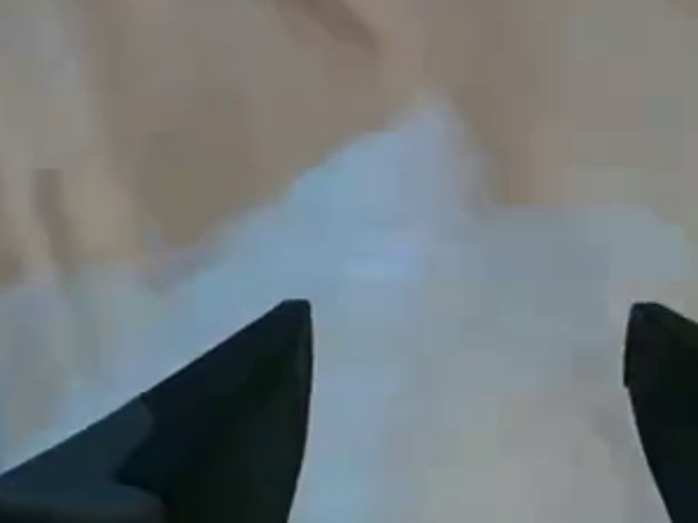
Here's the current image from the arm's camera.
Query: What is the direct line distance between the surface at x=356, y=19 and the surface at x=1, y=206? Round it. Answer in a sentence.
Result: Taking depth into account, the surface at x=356, y=19 and the surface at x=1, y=206 are 19cm apart.
Query: Need the closer of the surface at x=533, y=442 and the surface at x=1, y=206 to the camera. Answer in a sentence.
Result: In the comparison between the surface at x=533, y=442 and the surface at x=1, y=206, the closer to the camera is the surface at x=533, y=442.
Query: The surface at x=356, y=19: more than 50cm from the lens or not?
Result: no
Query: Estimate the camera's range to the surface at x=521, y=405. Round it. Answer in a sentence.
Result: The distance between the lens and the surface at x=521, y=405 is 26cm.
